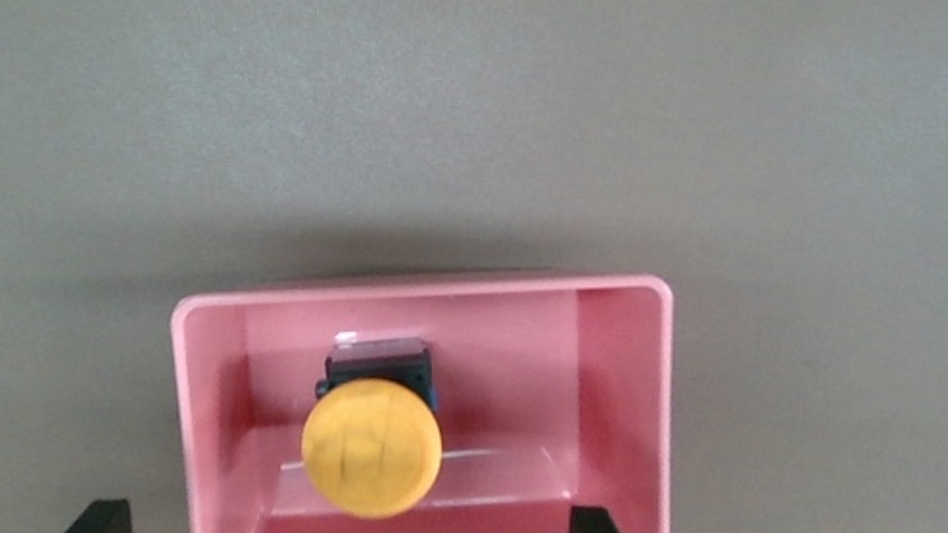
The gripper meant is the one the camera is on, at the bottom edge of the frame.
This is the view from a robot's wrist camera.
Looking down from my wrist, is the pink tray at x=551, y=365 off to my left?
A. Yes B. No
B
In this picture, how far from the camera is the pink tray?
A. 29 cm B. 55 cm
A
What's the camera depth reading for the yellow button?
A. 32 cm B. 13 cm C. 8 cm D. 20 cm
D
